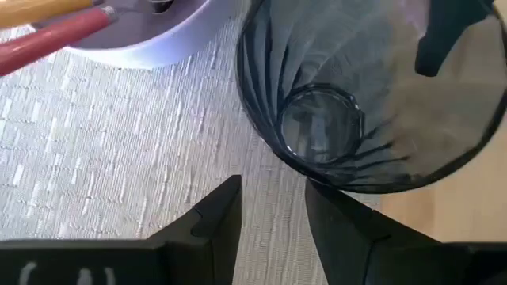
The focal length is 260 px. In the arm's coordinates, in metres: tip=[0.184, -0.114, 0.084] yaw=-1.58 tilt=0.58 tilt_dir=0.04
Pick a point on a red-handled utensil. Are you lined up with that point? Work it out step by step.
Red-handled utensil: pixel (55, 36)
Going straight down, the gripper lands at: (273, 195)
Offset right in the picture ~ -0.109 m
Offset up in the picture ~ 0.075 m
Picture right, in the arm's axes = (cos(yaw), sin(yaw)) = (cos(-1.58), sin(-1.58)) = (-0.009, -1.000)
Picture up, in the arm's axes = (-sin(yaw), cos(yaw)) = (1.000, -0.009)
Move = offset right * picture right + offset up * picture up = -0.109 * (-0.009, -1.000) + 0.075 * (1.000, -0.009) = (0.076, 0.108) m
New position = tip + move = (0.184, -0.114) + (0.076, 0.108) = (0.260, -0.006) m
Length of the move = sqrt(0.076**2 + 0.108**2) = 0.132 m
Lined up (within 0.02 m)? 0.132 >= 0.02, so no
